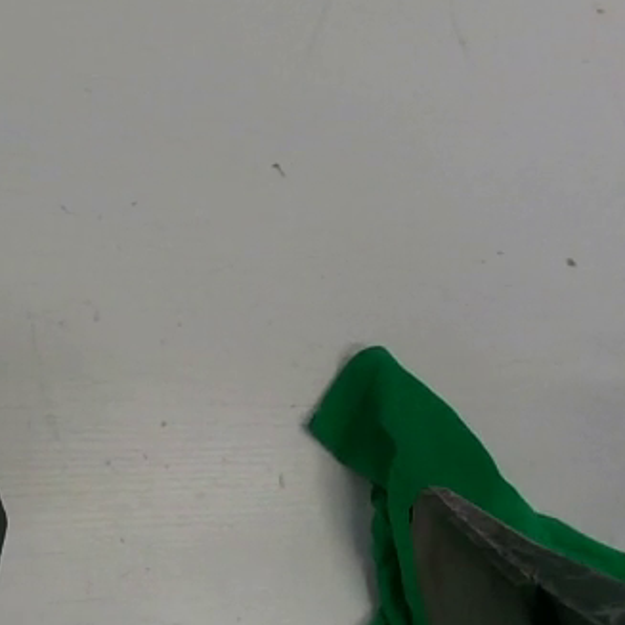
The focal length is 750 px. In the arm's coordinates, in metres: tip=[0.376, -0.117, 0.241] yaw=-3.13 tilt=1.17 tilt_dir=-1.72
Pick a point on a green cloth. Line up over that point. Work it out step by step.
Green cloth: pixel (383, 421)
Spot straight below the gripper: (60, 565)
Gap right in the image ~ 0.162 m
Gap up in the image ~ 0.079 m
Image right, in the arm's axes = (cos(yaw), sin(yaw)) = (cos(-3.13), sin(-3.13)) = (-1.000, -0.012)
Image up, in the arm's axes = (-sin(yaw), cos(yaw)) = (0.012, -1.000)
Move = gap right * image right + gap up * image up = 0.162 * (-1.000, -0.012) + 0.079 * (0.012, -1.000) = (-0.161, -0.081) m
Target = tip + move = (0.376, -0.117) + (-0.161, -0.081) = (0.215, -0.198) m
Distance to move = sqrt((-0.161)**2 + (-0.081)**2) = 0.180 m
Lined up before the move (within 0.02 m)? 0.180 >= 0.02, so no
